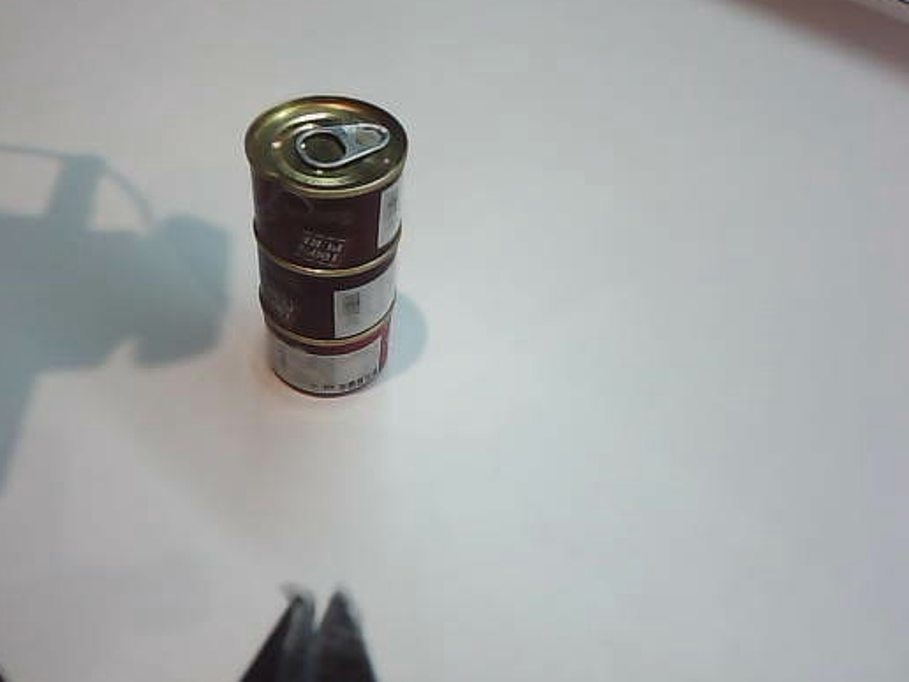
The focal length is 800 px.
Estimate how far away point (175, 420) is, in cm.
31.5
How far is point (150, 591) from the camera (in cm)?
27.0
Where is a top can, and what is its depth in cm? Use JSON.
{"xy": [323, 147], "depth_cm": 26.5}
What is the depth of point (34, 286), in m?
0.36
